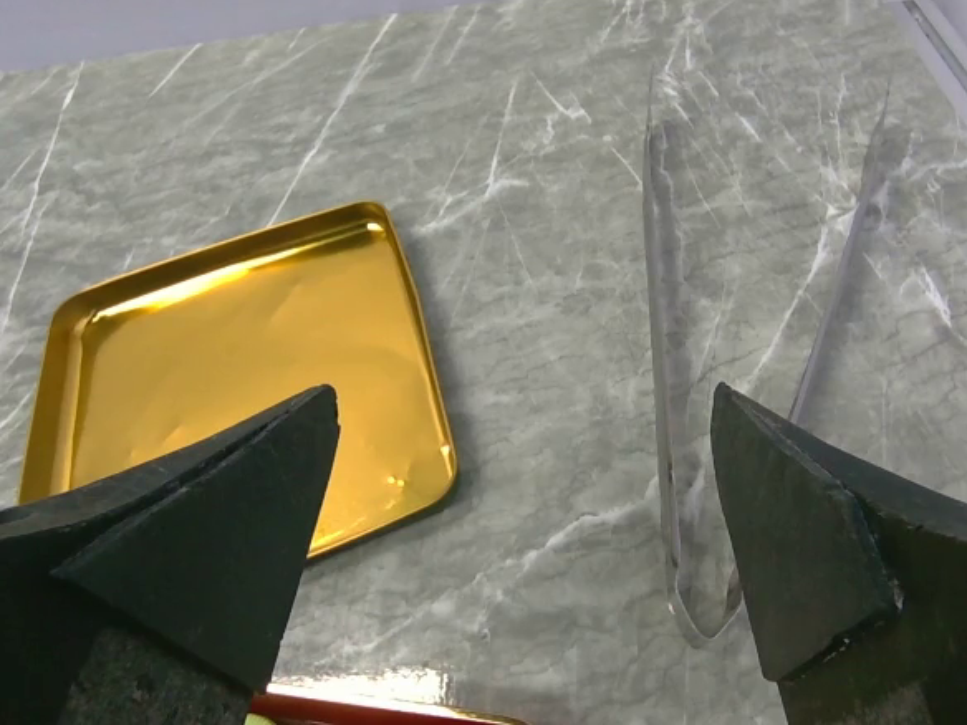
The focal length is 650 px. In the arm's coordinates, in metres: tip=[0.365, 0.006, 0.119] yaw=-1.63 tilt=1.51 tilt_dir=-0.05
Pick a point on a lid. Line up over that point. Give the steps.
Lid: at (250, 361)
Where the gripper would land: (570, 553)
Error right in the picture ≈ -0.148 m
Error up in the picture ≈ 0.090 m
Picture right, in the arm's axes = (cos(yaw), sin(yaw)) = (cos(-1.63), sin(-1.63)) = (-0.059, -0.998)
Picture up, in the arm's axes = (-sin(yaw), cos(yaw)) = (0.998, -0.059)
Move = error right × picture right + error up × picture up = -0.148 × (-0.059, -0.998) + 0.090 × (0.998, -0.059) = (0.099, 0.142) m
New position = tip + move = (0.365, 0.006) + (0.099, 0.142) = (0.464, 0.148) m
Distance to move = √(0.099² + 0.142²) = 0.173 m
Lined up to begin with (within 0.02 m)? 0.173 ≥ 0.02, so no
